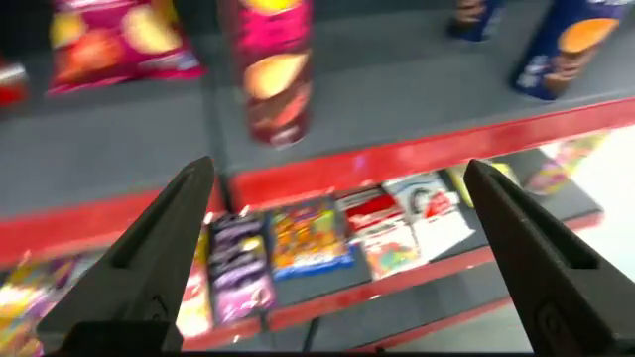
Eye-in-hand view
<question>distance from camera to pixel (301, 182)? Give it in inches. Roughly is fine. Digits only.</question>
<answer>13</answer>
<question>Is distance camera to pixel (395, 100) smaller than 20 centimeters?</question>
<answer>No</answer>
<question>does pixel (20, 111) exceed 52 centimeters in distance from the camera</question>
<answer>No</answer>
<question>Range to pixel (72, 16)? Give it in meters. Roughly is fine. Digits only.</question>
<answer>0.35</answer>
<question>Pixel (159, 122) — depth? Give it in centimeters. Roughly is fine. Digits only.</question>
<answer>36</answer>
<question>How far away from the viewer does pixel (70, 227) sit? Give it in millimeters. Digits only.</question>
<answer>286</answer>
